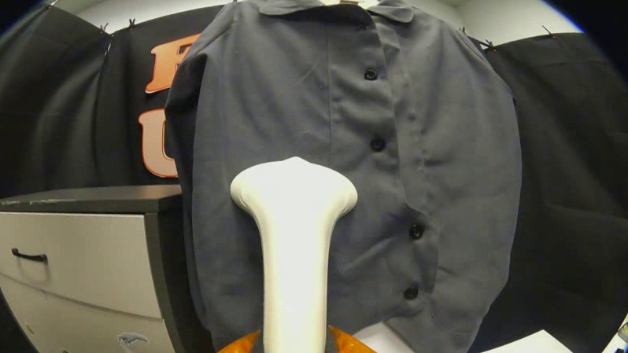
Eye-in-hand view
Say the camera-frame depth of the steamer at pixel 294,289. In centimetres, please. About 12.2 cm.
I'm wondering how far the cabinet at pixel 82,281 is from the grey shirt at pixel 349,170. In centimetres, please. Estimated: 39.5 cm.
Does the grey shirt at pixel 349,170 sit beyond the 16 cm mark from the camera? Yes
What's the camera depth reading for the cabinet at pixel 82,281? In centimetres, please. Around 22.1 cm.
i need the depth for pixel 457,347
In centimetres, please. It's 23.4 cm away.
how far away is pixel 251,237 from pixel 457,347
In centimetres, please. I'd say 32.3 cm.
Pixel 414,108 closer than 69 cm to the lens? Yes
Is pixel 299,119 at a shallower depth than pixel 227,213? No
